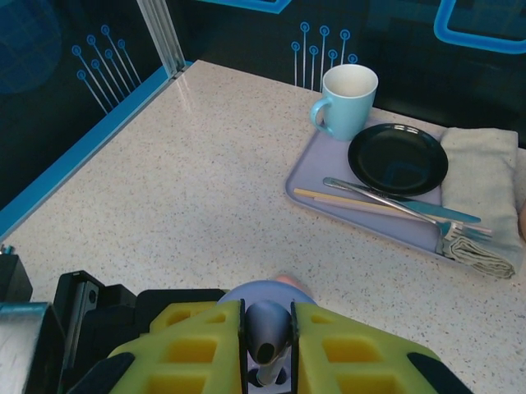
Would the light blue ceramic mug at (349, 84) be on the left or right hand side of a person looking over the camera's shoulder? right
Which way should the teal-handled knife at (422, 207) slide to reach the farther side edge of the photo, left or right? left
